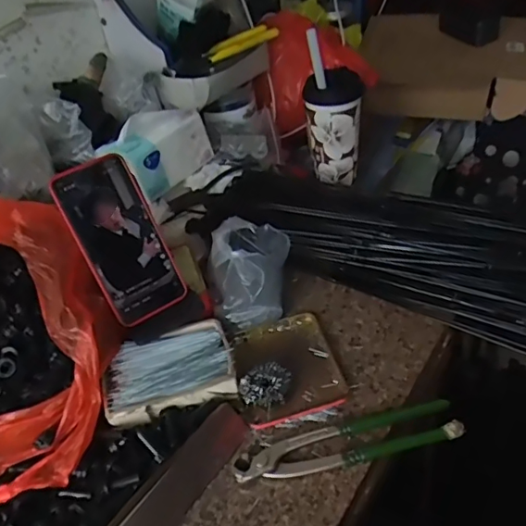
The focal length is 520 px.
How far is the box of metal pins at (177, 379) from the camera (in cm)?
51.9
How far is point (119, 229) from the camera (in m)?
0.52
